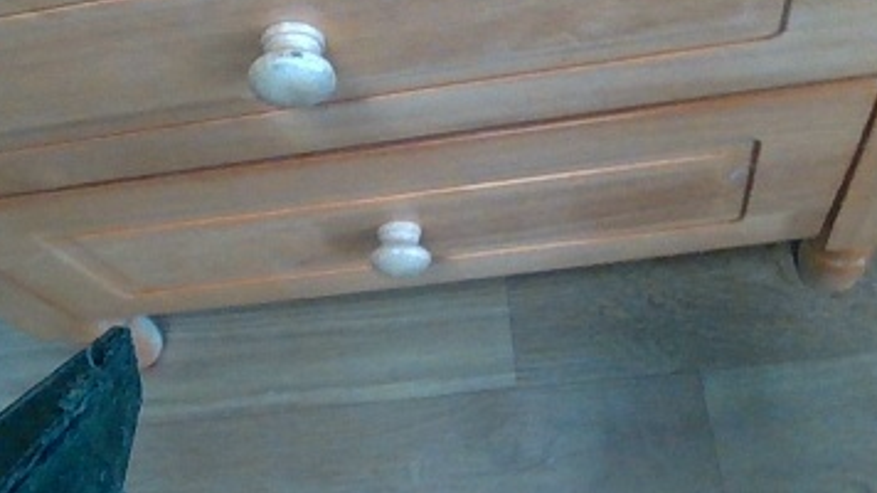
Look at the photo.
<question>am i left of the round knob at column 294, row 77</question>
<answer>no</answer>
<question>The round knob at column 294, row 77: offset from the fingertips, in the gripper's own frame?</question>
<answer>left: 4.9 centimetres / down: 5.4 centimetres / forward: 16.9 centimetres</answer>
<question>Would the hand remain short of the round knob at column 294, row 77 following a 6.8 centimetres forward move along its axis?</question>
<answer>yes</answer>
